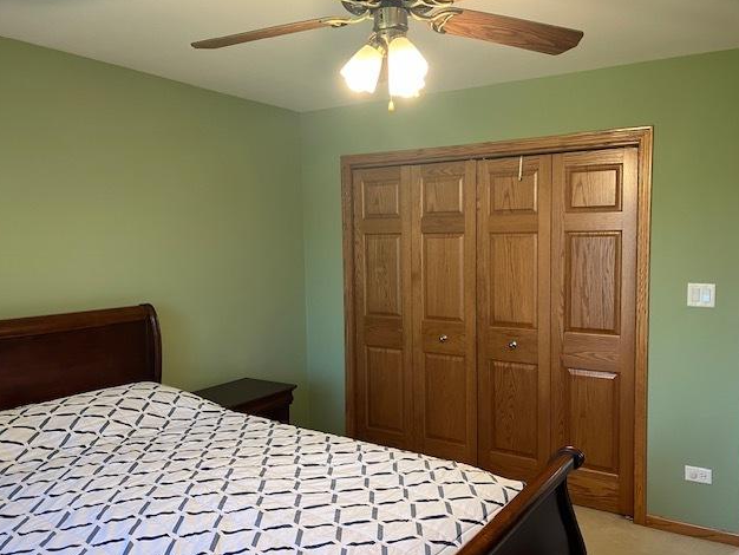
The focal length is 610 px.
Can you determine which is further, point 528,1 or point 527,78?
point 527,78

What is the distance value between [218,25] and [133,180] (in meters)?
1.03

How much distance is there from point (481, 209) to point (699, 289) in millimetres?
1192

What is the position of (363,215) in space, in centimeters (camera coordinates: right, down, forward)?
(-4, -40, 395)

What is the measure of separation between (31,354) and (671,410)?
2957 millimetres

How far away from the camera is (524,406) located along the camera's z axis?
347 centimetres

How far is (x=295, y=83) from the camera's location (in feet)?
10.8

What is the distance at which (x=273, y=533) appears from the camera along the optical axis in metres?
1.66

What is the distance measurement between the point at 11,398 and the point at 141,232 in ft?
3.25

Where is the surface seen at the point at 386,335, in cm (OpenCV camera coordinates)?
(11, 37, 392)

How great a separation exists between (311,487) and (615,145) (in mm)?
2263

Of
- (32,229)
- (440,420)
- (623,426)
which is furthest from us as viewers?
(440,420)

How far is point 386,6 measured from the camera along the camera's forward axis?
1.65 meters

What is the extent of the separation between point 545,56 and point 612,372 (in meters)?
1.62

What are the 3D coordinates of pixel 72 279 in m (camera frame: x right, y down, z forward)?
(-1.35, 0.01, 2.79)

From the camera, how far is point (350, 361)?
13.3 feet

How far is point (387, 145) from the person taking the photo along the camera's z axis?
3.77 metres

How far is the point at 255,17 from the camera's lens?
2.29 meters

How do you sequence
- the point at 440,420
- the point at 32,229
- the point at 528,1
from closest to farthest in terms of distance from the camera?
the point at 528,1 → the point at 32,229 → the point at 440,420

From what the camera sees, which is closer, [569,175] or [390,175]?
[569,175]

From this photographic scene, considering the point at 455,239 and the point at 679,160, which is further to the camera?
the point at 455,239

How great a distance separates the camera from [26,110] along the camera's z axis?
8.55 ft

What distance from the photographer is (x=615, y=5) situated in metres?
2.21
